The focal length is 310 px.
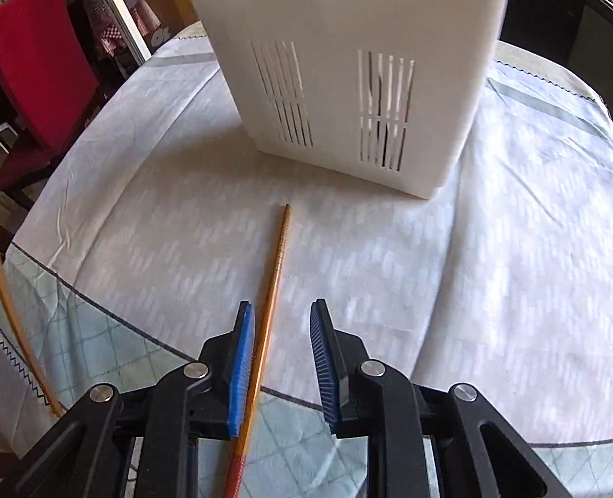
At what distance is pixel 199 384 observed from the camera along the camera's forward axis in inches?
2.90

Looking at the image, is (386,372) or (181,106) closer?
(386,372)

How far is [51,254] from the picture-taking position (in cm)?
20.2

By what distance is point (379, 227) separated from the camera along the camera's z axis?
0.178 m

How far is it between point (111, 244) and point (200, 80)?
19.2cm

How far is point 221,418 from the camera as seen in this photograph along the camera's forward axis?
68mm

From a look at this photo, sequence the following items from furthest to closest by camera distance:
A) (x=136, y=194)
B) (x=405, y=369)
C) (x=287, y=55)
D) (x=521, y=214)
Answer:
(x=136, y=194) > (x=521, y=214) > (x=405, y=369) > (x=287, y=55)

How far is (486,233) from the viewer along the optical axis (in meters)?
0.167

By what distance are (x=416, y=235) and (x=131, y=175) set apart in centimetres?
22.3

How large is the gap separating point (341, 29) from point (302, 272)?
0.409 feet

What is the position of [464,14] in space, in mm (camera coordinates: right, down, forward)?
(56, -77, 71)

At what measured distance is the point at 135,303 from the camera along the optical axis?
17.5 cm

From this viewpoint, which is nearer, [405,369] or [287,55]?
[287,55]

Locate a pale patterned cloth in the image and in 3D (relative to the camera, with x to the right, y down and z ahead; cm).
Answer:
[505,283], at (11.7, 2.1, 15.3)

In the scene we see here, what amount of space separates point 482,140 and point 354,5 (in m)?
0.159

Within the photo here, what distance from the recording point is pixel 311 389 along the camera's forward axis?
0.145 metres

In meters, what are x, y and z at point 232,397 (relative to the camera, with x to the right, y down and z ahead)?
(-0.019, 0.040, 0.075)

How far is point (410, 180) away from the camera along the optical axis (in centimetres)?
17.1
